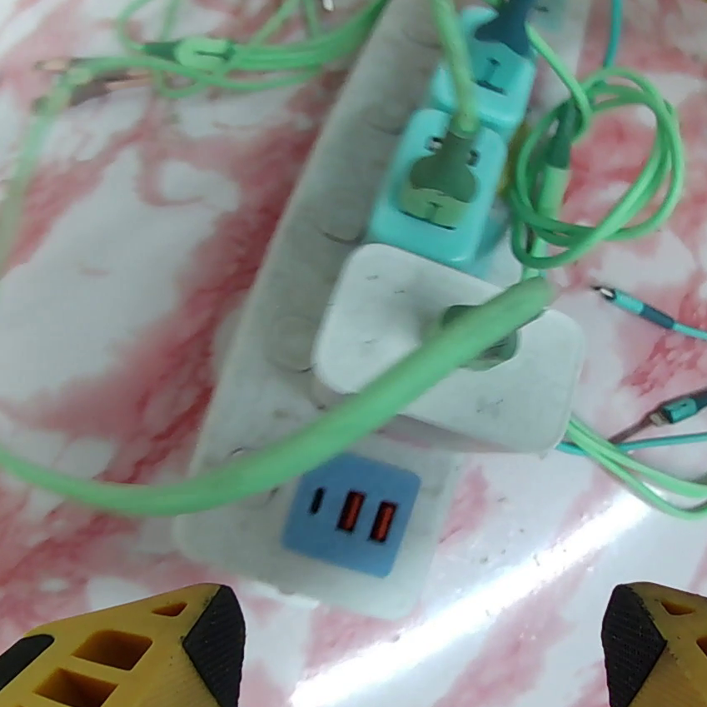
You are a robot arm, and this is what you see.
Query: Judging by the image, how wide do you think the blue USB panel is? No need to be exact.
Result: About 3 centimeters
Query: Could you check which is nearer to the camera, the white charger or the white power strip?
Result: The white charger
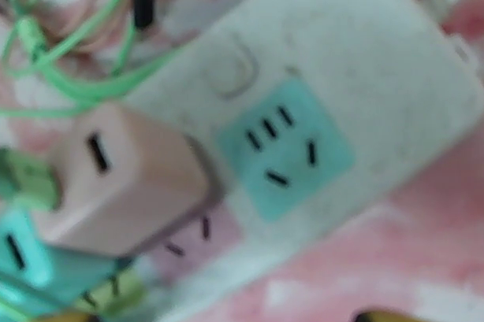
Query: Judging by the image, how wide do you think the free blue socket is? No need to be exact.
Result: About 4 centimeters
Query: Could you check which is nearer to the camera, the pink plug or the free blue socket?
Result: The pink plug
